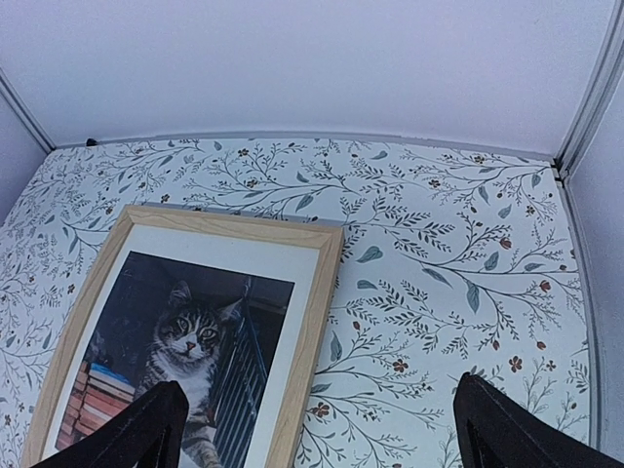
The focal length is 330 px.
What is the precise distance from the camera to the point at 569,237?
1.164ft

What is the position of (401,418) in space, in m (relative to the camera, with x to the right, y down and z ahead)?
(0.084, 0.180, 0.280)

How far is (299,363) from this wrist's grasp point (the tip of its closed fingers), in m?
0.225

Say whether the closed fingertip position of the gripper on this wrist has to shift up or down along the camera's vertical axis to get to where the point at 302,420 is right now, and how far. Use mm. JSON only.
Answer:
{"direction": "down", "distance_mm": 129}

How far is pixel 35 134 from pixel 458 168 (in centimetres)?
98.8

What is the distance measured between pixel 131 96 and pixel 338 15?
0.418 metres

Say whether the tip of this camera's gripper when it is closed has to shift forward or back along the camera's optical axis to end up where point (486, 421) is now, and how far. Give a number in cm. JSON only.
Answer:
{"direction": "back", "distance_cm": 1.8}

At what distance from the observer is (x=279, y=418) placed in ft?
0.937

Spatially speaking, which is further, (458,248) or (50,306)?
(50,306)

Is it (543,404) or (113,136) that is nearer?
(543,404)

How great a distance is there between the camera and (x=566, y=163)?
16.94 inches

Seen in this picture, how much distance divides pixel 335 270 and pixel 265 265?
8.6 cm

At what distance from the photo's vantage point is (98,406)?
12.06 inches

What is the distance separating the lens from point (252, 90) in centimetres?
49.0

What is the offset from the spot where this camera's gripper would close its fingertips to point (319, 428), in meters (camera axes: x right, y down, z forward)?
(0.004, 0.139, 0.193)

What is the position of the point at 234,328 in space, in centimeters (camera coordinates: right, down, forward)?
(-8.7, 10.5, 34.9)

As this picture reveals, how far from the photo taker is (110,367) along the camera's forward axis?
334mm

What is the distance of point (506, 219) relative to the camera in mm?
385

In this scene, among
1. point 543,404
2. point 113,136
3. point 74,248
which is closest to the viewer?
point 543,404

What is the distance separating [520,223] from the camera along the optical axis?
1.243 feet

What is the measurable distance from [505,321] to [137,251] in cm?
48.0

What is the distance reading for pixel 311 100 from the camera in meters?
0.487

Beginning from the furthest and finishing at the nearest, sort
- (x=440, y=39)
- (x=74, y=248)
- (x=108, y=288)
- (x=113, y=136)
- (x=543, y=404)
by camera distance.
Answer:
(x=113, y=136), (x=74, y=248), (x=108, y=288), (x=440, y=39), (x=543, y=404)

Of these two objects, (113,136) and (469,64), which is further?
(113,136)

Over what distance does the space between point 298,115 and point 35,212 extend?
0.596m

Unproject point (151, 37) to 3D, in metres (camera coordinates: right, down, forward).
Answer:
(-0.259, -0.311, 0.424)

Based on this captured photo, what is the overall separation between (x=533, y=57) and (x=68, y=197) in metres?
0.832
